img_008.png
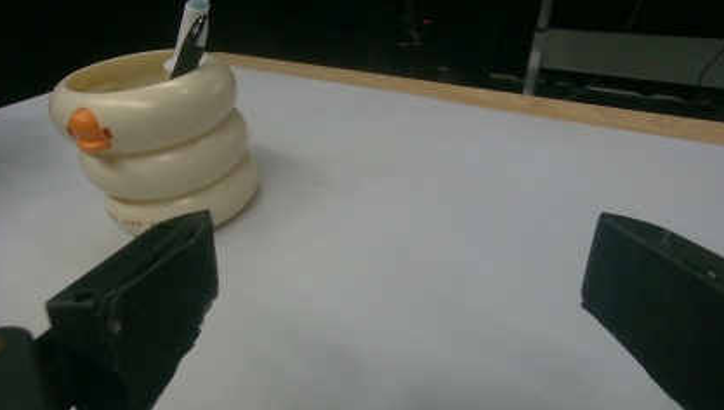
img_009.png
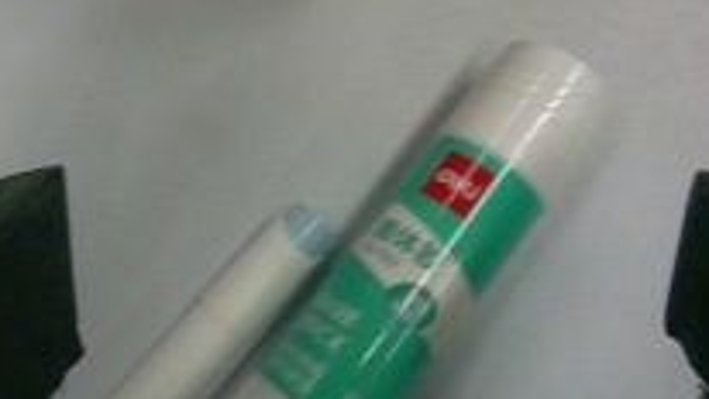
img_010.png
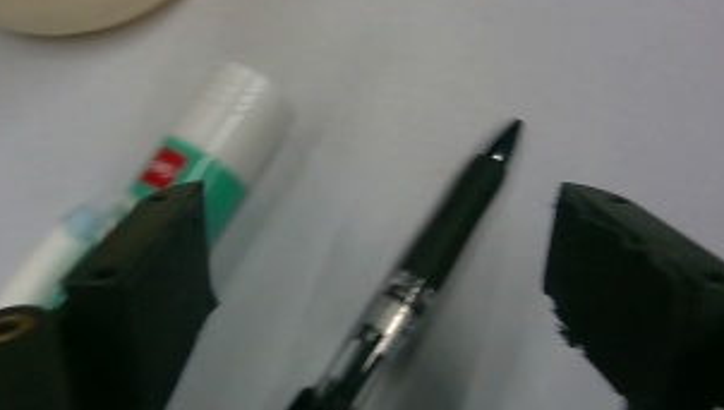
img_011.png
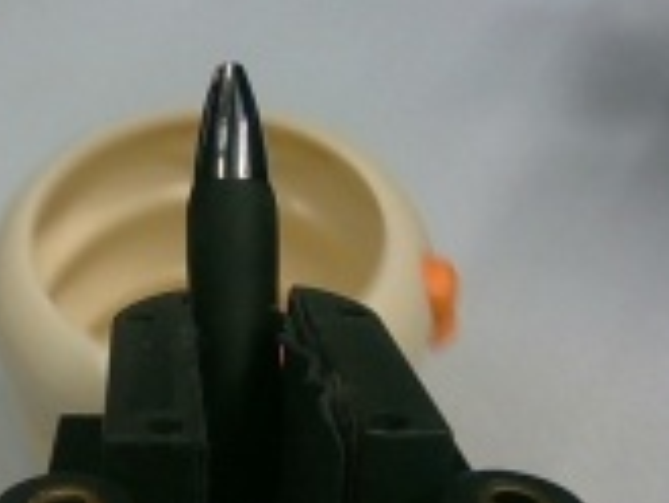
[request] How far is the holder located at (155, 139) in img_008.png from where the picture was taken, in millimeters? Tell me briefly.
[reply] 199 mm, roughly.
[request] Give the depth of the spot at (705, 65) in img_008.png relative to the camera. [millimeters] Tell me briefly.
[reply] Roughly 1281 mm.
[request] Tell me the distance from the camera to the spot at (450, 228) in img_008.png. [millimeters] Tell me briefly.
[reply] Roughly 241 mm.
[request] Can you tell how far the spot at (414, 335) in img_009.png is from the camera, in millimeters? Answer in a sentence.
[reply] It's roughly 132 mm from the lens.
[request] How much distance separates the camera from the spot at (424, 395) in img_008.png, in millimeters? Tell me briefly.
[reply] 160 mm from the camera.
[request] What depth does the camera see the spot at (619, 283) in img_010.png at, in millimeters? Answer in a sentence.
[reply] Its depth is about 80 mm.
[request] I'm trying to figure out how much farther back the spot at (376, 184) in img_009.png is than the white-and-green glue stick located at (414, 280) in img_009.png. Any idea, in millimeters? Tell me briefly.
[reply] 30 mm, approximately.
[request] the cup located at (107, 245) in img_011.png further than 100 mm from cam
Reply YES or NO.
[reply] YES
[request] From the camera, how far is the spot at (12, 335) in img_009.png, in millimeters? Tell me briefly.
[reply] 79 mm.
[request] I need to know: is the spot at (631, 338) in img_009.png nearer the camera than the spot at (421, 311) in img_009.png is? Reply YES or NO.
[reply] NO
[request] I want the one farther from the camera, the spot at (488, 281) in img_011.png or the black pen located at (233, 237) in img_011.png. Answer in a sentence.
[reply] The spot at (488, 281) in img_011.png sits farther back.
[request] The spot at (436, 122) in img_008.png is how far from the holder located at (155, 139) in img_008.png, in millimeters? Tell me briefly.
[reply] 247 mm or so.
